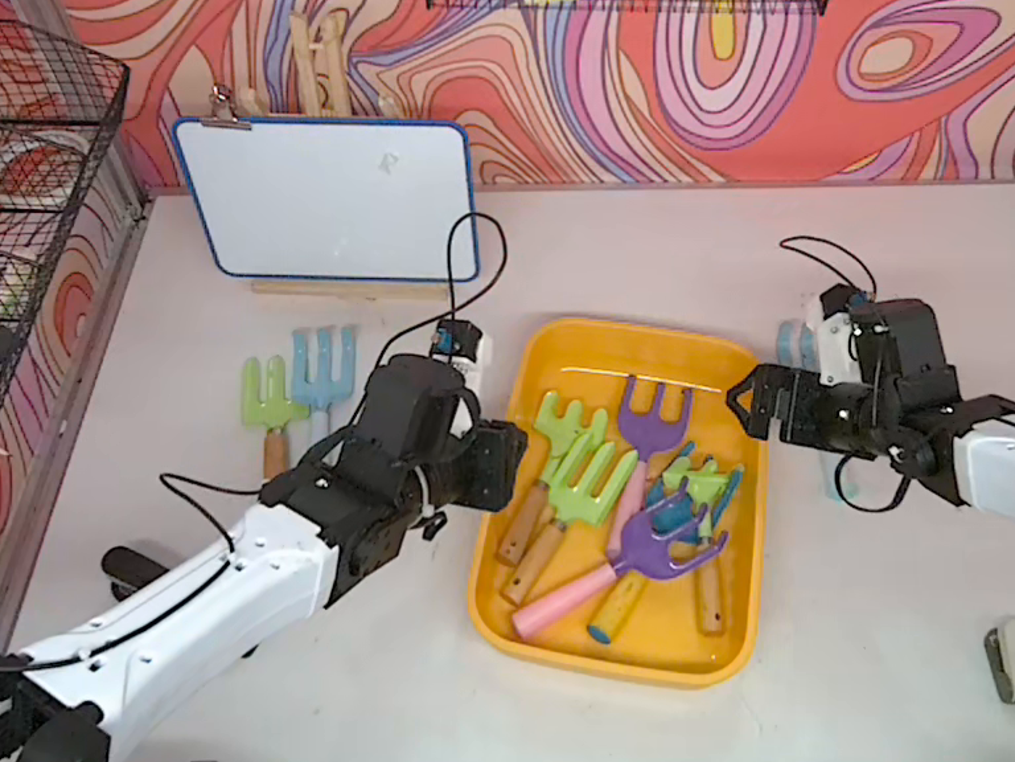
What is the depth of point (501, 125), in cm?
119.3
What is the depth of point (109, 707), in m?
0.439
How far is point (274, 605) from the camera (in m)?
0.546
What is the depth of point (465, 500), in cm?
77.0
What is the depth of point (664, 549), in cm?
89.4
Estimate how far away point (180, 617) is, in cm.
50.0
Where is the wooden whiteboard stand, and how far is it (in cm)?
(259, 286), 109.6 cm
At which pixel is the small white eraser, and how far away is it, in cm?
(1014, 654), 82.7 cm
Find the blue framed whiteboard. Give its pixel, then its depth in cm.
(382, 181), 98.5 cm
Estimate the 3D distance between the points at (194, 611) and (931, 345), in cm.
54.0
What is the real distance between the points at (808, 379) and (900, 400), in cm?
11.6
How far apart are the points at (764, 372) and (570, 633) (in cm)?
29.3
